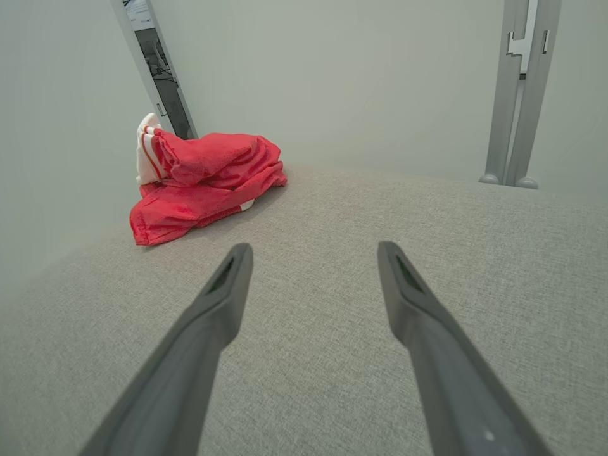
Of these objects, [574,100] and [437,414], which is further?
[574,100]

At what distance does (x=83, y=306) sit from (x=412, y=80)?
0.680 meters

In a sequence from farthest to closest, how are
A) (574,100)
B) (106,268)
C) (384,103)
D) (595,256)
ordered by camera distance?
(384,103) → (574,100) → (106,268) → (595,256)

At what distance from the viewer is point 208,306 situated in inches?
3.14

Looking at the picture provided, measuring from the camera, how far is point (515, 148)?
602mm

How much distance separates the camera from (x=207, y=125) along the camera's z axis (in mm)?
1097

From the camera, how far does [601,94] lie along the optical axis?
1.589 feet

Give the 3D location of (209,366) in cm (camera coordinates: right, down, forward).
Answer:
(-2.2, 3.2, 7.1)

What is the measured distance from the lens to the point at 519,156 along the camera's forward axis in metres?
0.604

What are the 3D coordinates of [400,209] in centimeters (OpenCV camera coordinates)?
(10.8, -2.1, 35.0)

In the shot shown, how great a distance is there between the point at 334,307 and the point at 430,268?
0.287 ft

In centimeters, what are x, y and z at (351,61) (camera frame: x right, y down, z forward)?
(10.6, -37.5, 69.6)

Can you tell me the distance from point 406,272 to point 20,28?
92.3cm

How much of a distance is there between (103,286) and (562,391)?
0.406 meters

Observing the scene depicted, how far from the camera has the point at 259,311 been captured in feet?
0.853

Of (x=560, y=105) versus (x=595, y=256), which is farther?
(x=560, y=105)

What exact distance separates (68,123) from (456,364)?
92.4 cm

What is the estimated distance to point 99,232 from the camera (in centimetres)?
81.7

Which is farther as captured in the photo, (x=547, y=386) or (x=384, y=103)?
(x=384, y=103)

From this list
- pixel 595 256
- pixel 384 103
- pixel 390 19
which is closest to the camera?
pixel 595 256

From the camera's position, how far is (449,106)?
0.630 metres

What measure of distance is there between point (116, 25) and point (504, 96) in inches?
35.14

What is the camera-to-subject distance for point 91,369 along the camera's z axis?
25.9 cm
